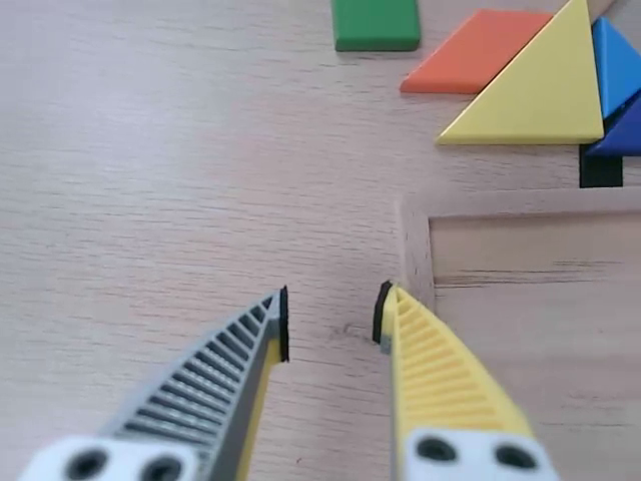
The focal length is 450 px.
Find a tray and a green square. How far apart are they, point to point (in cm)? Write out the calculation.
Tray: pixel (416, 252), depth ≈ 17.6 cm
Green square: pixel (376, 22), depth ≈ 18.9 cm
Difference across the image ≈ 9.5 cm
Depth difference = 18.9 - 17.6 = 1.3 cm
Total distance = √(difference across the image² + depth difference²) = √(9.5² + 1.3²) = 9.6 cm
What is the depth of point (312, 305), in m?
0.17
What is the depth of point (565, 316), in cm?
17.5
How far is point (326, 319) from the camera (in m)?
0.17
